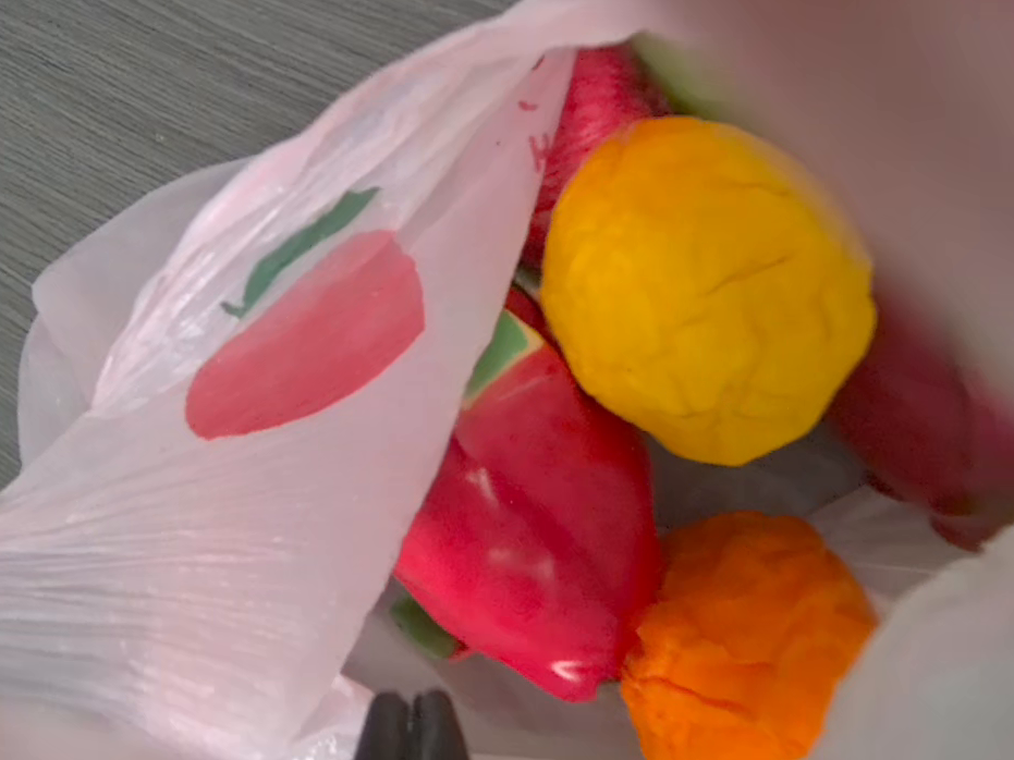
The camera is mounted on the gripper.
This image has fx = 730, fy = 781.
Along the camera's viewing axis, the yellow round fruit at pixel x=708, y=268 is 14.0 cm out.
The distance between the lens and the red fruit at pixel x=534, y=550 is 16.1 cm.
The yellow round fruit at pixel x=708, y=268 is roughly 6.6 cm across.
As the crow flies, the yellow round fruit at pixel x=708, y=268 to the red fruit at pixel x=534, y=550 is 6.8 cm.
